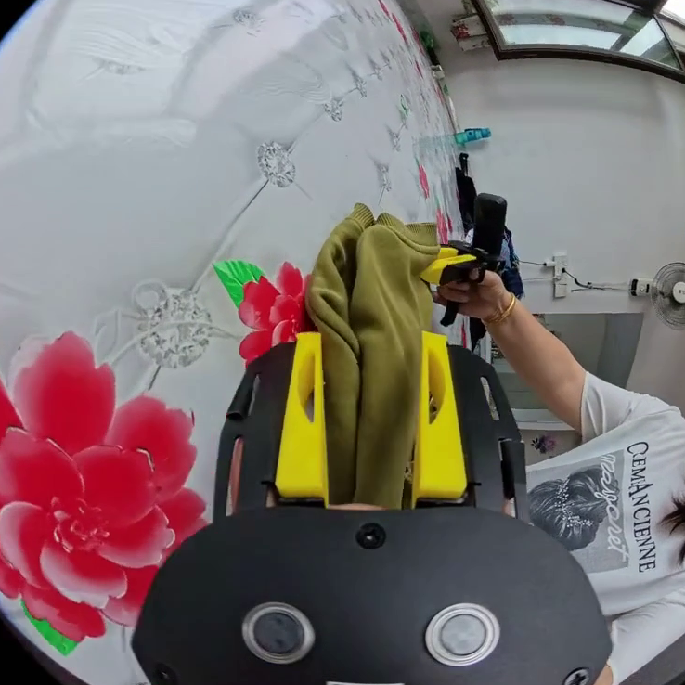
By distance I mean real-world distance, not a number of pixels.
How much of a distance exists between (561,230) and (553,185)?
330mm

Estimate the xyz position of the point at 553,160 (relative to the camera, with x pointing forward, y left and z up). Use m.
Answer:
(1.106, -1.388, 1.245)

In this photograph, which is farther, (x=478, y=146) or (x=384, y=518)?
(x=478, y=146)

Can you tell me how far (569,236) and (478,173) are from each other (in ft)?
2.632

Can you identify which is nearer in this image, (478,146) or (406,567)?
(406,567)

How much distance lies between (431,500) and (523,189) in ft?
6.806

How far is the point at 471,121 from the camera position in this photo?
1.290m

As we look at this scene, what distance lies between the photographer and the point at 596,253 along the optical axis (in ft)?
3.935

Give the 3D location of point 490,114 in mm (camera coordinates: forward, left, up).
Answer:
(1193, -983, 1610)

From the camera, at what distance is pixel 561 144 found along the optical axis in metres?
1.019

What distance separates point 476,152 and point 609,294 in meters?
1.457

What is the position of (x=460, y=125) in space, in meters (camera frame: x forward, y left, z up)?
(1.348, -0.803, 1.569)

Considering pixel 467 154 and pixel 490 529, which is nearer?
pixel 490 529

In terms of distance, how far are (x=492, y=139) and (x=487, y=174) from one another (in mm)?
274

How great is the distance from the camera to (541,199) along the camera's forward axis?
1.284 metres

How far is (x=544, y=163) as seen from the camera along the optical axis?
3.799 feet

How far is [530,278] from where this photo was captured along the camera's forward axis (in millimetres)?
1573

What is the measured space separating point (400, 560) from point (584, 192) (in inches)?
85.85

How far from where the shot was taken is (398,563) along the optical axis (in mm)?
41

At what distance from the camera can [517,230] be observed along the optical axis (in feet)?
4.870

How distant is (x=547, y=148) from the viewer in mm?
1091
